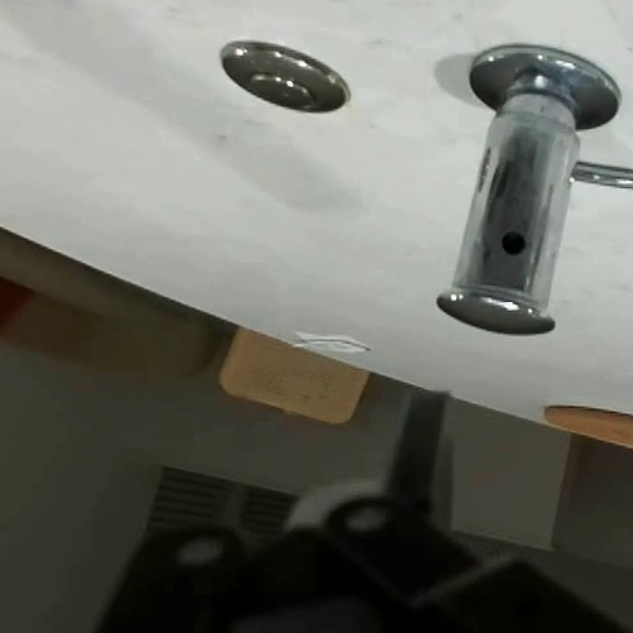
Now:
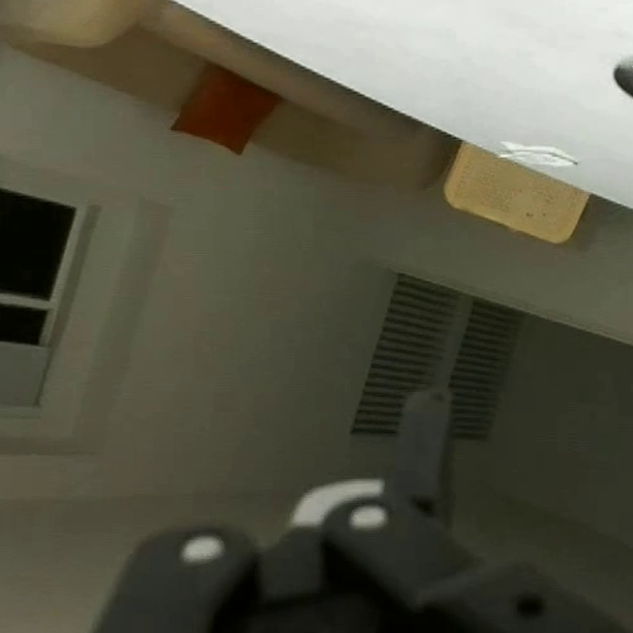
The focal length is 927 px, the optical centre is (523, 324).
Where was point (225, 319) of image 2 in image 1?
out of view
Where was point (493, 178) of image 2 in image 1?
[269, 363]
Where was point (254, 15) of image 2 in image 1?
[64, 230]
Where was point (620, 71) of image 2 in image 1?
[441, 299]
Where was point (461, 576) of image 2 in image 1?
on the gripper
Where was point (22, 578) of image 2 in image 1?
out of view
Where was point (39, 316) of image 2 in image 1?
out of view
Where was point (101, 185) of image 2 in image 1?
out of view
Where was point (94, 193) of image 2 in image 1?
out of view
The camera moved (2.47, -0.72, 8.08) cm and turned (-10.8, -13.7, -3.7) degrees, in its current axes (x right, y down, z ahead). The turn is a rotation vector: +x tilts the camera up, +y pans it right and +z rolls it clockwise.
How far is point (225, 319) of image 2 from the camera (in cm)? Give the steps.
Same point in image 1: out of view, so can't triangulate
Estimated depth ≈ 637.6 cm
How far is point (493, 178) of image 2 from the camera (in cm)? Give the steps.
Same point in image 1: (269, 363)
Lens distortion: small
Without the rotation = (269, 363) rotated by (10.8, 13.7, 3.7) degrees = (499, 179)
Shift in x = 499 - 493 = 6 px, too small to triangulate
Estimated depth ≈ 283.9 cm
